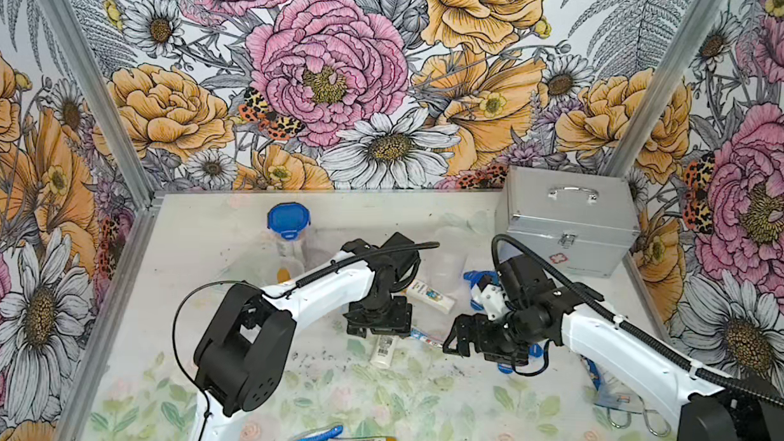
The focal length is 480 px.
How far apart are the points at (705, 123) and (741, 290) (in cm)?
32.0
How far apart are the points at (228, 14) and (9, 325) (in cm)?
66.8
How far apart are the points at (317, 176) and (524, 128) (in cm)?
51.7
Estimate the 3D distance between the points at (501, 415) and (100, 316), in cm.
86.0
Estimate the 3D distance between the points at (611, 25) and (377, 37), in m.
0.458
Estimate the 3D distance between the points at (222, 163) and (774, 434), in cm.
111.5
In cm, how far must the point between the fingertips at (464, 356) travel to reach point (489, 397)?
11.2
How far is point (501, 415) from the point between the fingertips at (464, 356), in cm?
13.3
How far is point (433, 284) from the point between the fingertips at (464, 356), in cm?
21.2
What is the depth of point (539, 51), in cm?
98.2
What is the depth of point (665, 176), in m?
1.043
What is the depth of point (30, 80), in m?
0.845
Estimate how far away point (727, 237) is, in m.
0.869
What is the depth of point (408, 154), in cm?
118.7
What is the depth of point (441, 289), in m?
1.035
